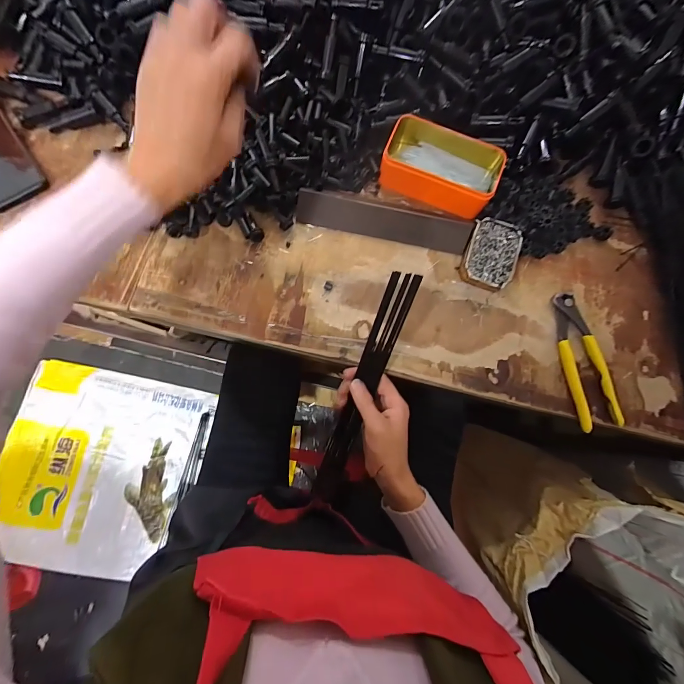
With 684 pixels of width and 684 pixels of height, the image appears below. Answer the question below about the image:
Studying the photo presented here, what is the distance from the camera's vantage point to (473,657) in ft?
0.74

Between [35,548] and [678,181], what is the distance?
157.3cm

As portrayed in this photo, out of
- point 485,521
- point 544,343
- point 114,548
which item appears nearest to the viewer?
point 544,343

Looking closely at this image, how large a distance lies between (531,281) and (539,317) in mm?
50

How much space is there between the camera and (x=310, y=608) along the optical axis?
0.25 m

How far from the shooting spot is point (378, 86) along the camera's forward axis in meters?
0.45

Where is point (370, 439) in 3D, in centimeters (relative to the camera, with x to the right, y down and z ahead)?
(3.2, 11.1, 38.2)

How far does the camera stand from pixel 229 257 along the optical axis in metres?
0.42

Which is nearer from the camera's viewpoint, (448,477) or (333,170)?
(333,170)

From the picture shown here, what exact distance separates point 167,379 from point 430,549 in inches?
38.54

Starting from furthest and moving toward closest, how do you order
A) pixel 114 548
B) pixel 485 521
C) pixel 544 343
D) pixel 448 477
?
pixel 114 548 → pixel 485 521 → pixel 448 477 → pixel 544 343

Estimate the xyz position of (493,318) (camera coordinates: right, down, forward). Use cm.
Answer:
(19.0, -2.9, 42.4)

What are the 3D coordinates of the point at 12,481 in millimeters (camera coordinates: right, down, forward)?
(-944, 400, 968)

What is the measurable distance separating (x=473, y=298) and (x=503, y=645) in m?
0.33

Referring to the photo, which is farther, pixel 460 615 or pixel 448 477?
pixel 448 477

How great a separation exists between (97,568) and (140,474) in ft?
0.84

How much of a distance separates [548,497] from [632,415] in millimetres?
162

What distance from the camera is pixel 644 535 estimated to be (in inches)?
17.66

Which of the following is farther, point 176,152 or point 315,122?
point 315,122

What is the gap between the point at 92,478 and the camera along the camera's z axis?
1.01 metres

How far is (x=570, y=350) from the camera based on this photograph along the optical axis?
403 mm

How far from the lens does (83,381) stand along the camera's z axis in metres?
1.05

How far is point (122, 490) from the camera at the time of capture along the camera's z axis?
3.279ft
